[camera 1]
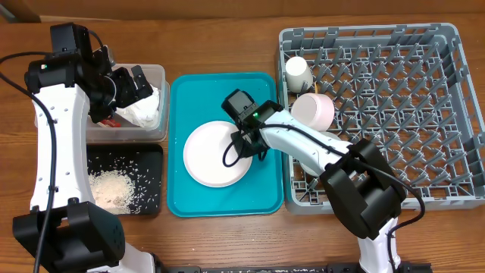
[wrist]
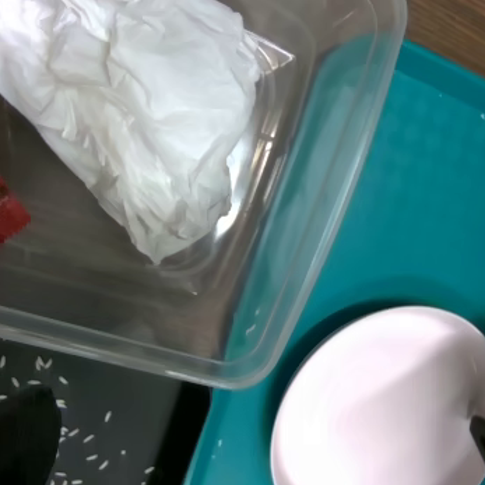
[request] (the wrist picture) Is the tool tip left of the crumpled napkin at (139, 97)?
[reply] no
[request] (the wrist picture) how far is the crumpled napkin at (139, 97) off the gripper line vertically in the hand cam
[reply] up 42mm
